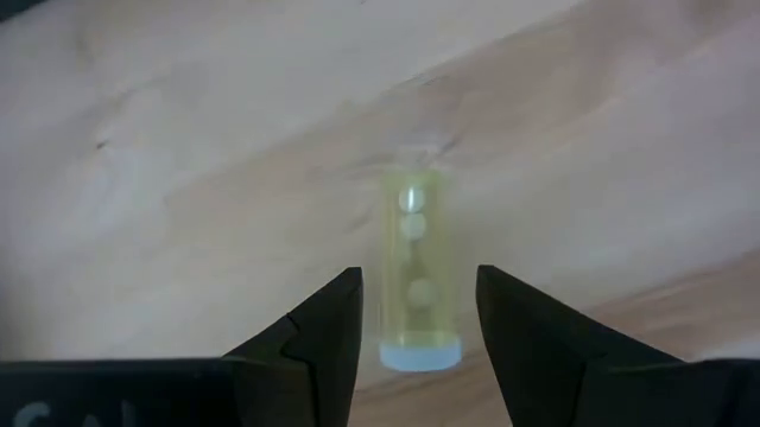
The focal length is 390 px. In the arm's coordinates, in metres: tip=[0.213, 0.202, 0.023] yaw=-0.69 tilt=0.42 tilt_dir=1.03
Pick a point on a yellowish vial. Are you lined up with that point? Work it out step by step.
Yellowish vial: at (415, 272)
Spot straight below the gripper: (417, 275)
Gap right in the image ≈ -0.001 m
Gap up in the image ≈ 0.002 m
Image right, in the arm's axes = (cos(yaw), sin(yaw)) = (cos(-0.69), sin(-0.69)) = (0.771, -0.637)
Image up, in the arm's axes = (-sin(yaw), cos(yaw)) = (0.637, 0.771)
Move = gap right × image right + gap up × image up = -0.001 × (0.771, -0.637) + 0.002 × (0.637, 0.771) = (0.001, 0.002) m
New position = tip + move = (0.213, 0.202) + (0.001, 0.002) = (0.214, 0.204) m
Length of the move = √(0.001² + 0.002²) = 0.002 m
Lined up (within 0.02 m)? 0.002 < 0.02, so yes
